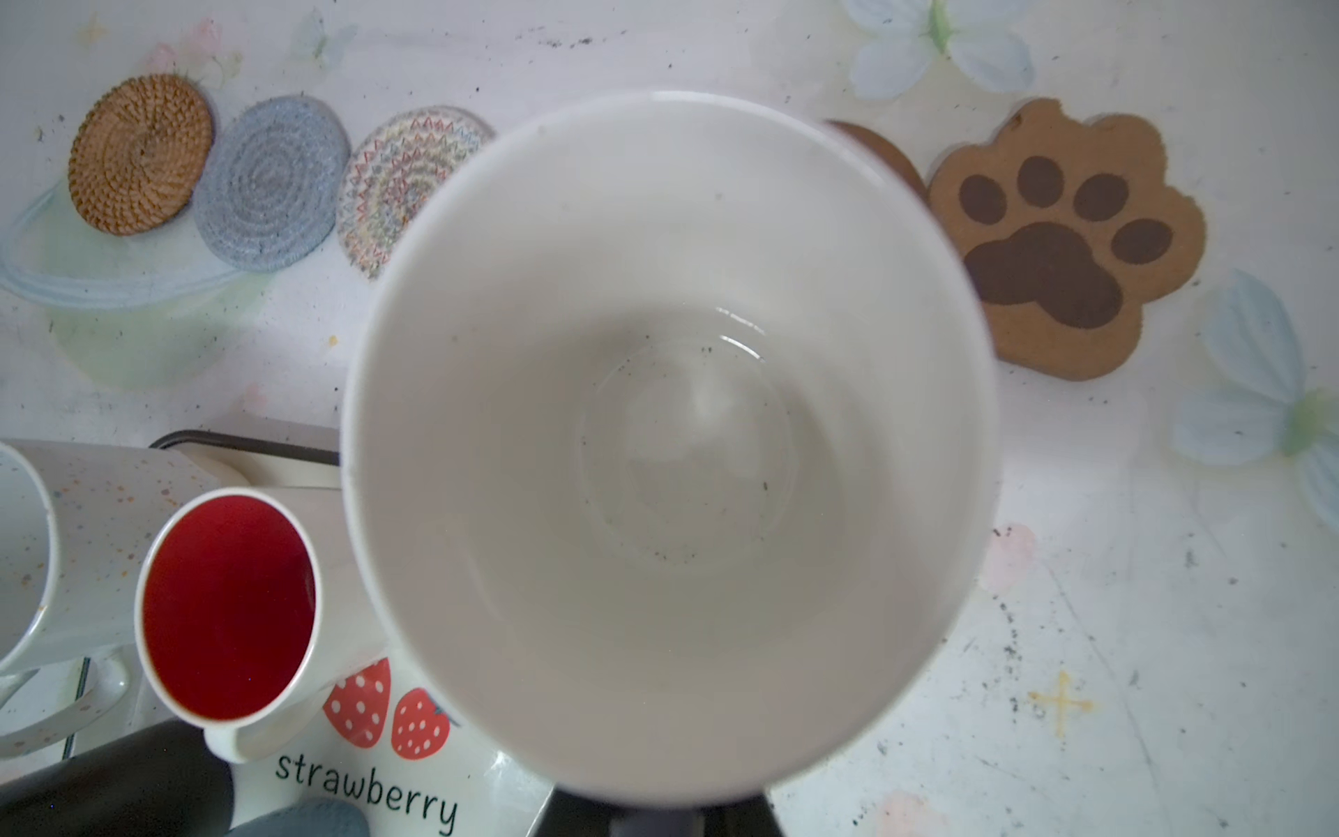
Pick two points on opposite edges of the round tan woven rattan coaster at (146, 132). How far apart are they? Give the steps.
Physical size ≈ 10.8 cm
Edges: (103, 230), (175, 75)
Size in pixels = sqrt((175 - 103)^2 + (230 - 75)^2) = 171 px
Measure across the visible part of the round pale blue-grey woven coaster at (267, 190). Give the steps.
Physical size ≈ 10.8 cm
Edges: (250, 270), (288, 96)
Size in pixels = sqrt((288 - 250)^2 + (270 - 96)^2) = 178 px
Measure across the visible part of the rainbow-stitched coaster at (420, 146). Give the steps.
Physical size ≈ 10.0 cm
Edges: (341, 243), (453, 108)
Size in pixels = sqrt((453 - 341)^2 + (243 - 108)^2) = 175 px
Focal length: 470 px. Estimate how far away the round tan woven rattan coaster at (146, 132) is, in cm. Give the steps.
Distance from the camera = focal length * physical size / size in pixels = 470 * 10.8 / 171 = 29.7 cm
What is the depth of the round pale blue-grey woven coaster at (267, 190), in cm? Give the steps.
Distance from the camera = focal length * physical size / size in pixels = 470 * 10.8 / 178 = 28.5 cm
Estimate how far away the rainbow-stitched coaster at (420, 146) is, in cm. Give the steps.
Distance from the camera = focal length * physical size / size in pixels = 470 * 10.0 / 175 = 26.9 cm
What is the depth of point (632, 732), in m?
0.068
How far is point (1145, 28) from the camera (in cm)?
23.1
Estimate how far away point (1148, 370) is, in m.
0.217
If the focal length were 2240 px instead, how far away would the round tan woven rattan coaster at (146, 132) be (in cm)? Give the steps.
Distance from the camera = focal length * physical size / size in pixels = 2240 * 10.8 / 171 = 141.5 cm
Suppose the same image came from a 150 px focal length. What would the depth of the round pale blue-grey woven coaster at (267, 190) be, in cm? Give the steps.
Distance from the camera = focal length * physical size / size in pixels = 150 * 10.8 / 178 = 9.1 cm
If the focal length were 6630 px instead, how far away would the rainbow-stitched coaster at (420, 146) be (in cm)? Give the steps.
Distance from the camera = focal length * physical size / size in pixels = 6630 * 10.0 / 175 = 378.9 cm
